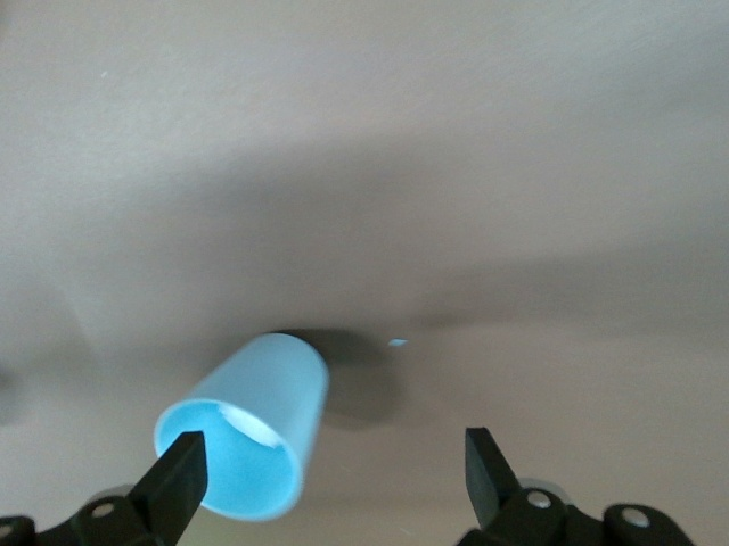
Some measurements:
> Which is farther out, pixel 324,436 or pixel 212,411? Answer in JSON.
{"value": "pixel 324,436"}
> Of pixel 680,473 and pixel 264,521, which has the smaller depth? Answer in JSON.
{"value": "pixel 680,473"}
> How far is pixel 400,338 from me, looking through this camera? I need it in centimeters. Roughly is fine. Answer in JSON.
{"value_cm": 26}
